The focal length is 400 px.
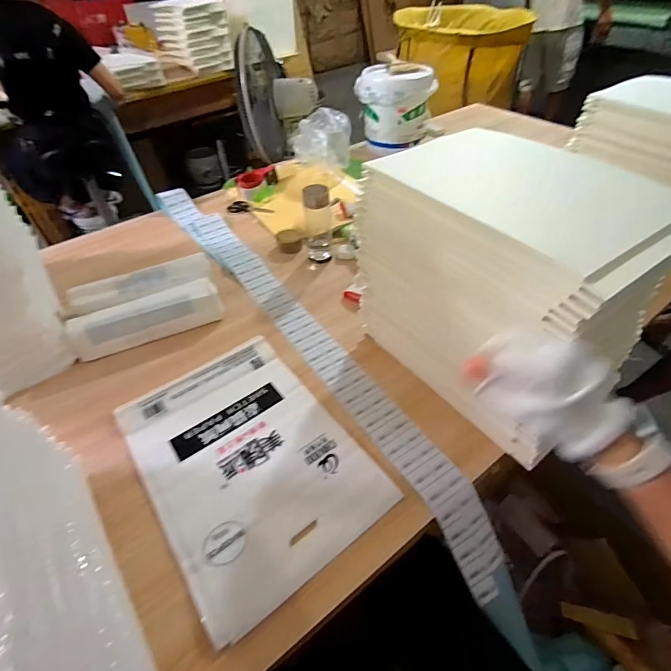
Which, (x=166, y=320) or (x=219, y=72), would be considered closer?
(x=166, y=320)

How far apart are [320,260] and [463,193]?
1.434 feet

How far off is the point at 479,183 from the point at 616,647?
102.0 cm

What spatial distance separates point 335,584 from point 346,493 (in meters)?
0.121

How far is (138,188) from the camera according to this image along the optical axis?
7.769ft

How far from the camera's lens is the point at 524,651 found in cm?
61.6

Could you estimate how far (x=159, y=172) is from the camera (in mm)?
2550

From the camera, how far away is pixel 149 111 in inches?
87.79

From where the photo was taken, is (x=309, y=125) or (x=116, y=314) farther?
(x=309, y=125)

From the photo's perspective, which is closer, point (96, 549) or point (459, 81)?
point (96, 549)

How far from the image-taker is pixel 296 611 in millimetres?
529

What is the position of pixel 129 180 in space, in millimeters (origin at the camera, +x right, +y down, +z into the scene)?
(-1171, -879, 2284)

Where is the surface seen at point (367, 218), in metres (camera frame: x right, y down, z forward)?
(0.054, -0.198, 0.683)

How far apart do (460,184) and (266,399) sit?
0.518 m

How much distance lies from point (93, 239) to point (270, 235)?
0.494 meters

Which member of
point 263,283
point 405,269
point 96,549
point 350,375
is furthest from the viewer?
point 263,283

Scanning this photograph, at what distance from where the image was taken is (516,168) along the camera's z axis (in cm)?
64.2

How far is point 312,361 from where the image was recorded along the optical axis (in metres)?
0.809

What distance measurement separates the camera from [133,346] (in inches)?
33.29

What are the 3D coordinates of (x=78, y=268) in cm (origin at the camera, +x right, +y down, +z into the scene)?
(-69.4, -18.2, 108.6)

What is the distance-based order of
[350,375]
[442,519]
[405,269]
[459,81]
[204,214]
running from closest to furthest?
[442,519], [405,269], [350,375], [204,214], [459,81]

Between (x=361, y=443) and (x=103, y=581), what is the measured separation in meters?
0.392

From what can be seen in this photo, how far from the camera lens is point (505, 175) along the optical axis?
656 millimetres
